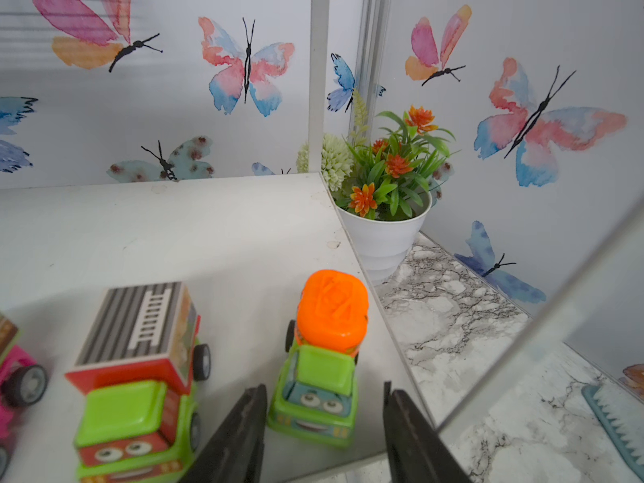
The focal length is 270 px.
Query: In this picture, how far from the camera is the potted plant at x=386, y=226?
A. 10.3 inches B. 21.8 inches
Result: A.
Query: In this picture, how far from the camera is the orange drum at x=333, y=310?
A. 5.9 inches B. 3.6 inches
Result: B.
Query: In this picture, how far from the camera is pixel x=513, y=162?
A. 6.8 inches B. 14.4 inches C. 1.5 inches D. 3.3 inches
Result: B.
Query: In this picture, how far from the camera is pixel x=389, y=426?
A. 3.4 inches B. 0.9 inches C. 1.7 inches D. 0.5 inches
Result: A.
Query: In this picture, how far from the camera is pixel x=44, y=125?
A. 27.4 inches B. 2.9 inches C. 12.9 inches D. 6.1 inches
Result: C.
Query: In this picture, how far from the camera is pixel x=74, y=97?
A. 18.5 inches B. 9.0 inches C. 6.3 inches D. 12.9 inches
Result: D.
